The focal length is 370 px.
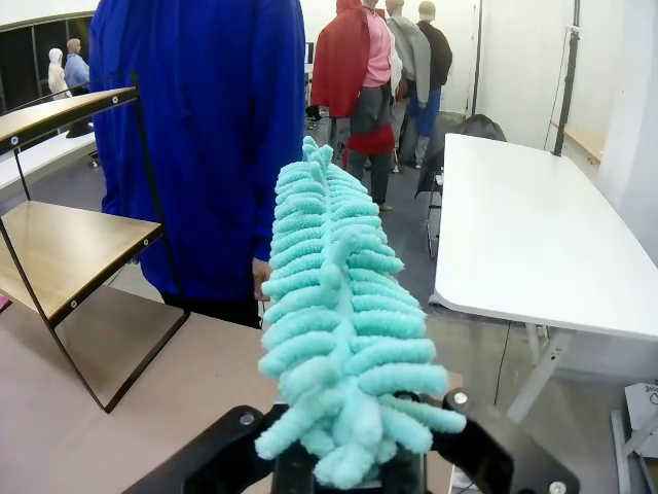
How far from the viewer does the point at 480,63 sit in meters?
2.979

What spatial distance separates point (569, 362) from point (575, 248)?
854mm

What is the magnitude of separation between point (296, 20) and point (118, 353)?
23.31 inches

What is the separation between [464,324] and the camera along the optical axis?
1.673 metres

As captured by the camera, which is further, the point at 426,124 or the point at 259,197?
the point at 426,124

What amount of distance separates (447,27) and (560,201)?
10.395ft

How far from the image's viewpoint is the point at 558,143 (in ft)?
4.335

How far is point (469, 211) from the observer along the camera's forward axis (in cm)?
83.3

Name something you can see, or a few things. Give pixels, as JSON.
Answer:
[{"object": "duster", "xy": [339, 308]}]

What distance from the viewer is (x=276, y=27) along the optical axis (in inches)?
19.89

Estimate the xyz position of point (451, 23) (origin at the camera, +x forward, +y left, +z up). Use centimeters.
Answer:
(312.2, -125.2, 237.7)

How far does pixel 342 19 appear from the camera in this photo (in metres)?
1.940

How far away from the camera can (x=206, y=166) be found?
2.013ft

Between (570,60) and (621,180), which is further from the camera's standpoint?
(570,60)

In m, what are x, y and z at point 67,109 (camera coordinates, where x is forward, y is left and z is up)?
(0.267, 0.247, 0.138)

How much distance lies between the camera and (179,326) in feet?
1.689

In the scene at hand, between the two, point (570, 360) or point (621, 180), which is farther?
point (570, 360)

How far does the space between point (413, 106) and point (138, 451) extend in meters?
3.233
